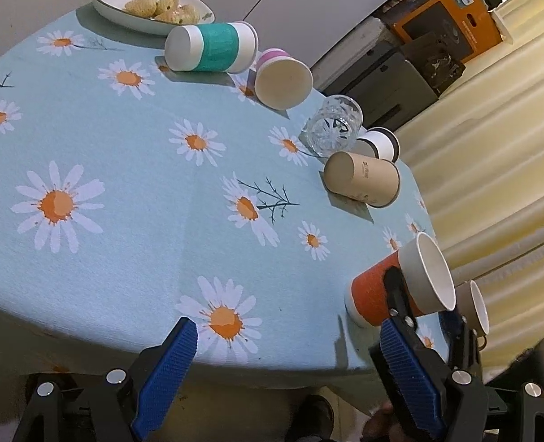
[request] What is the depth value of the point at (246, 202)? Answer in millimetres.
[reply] That's 237 millimetres.
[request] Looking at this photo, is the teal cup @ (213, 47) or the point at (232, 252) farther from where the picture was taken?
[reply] The teal cup @ (213, 47), by depth.
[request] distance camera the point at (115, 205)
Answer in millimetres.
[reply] That's 160 millimetres.
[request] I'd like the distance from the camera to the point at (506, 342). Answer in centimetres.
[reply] It's roughly 62 centimetres from the lens.
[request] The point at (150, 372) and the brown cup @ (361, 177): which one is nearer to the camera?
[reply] The point at (150, 372) is closer to the camera.
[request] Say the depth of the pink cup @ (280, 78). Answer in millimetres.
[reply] The depth is 321 millimetres.
